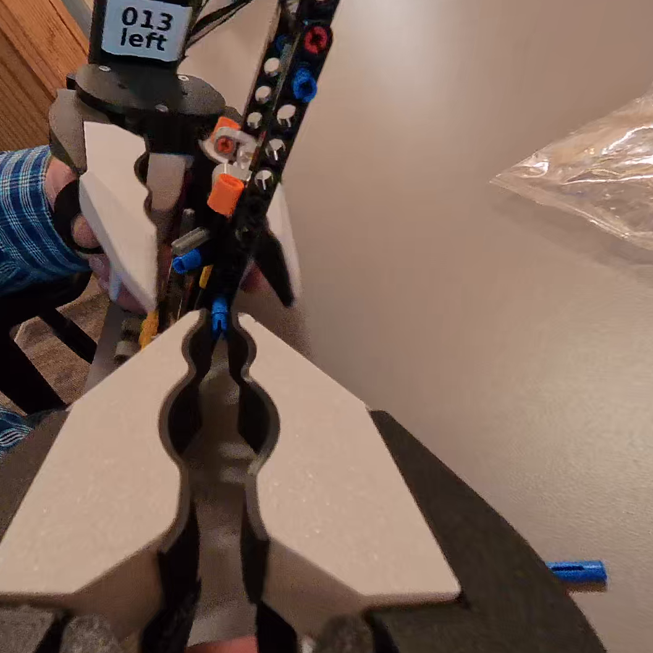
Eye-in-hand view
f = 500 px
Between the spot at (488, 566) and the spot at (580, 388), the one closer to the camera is the spot at (488, 566).
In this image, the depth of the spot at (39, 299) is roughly 37 centimeters.
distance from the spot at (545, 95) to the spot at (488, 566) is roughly 28 centimeters
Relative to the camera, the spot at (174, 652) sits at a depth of 15 centimeters.
